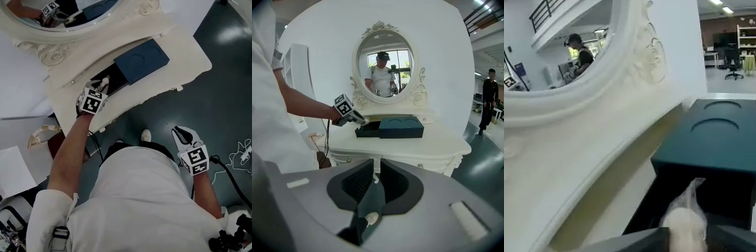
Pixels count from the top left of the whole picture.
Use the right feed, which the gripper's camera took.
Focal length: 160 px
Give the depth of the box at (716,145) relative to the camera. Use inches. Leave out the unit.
7.8

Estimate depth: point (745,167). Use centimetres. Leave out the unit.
14.3

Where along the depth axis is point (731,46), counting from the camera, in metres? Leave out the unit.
3.510

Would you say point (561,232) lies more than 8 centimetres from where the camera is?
Yes.

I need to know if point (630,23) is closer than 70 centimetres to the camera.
Yes.

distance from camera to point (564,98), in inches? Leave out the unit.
11.4

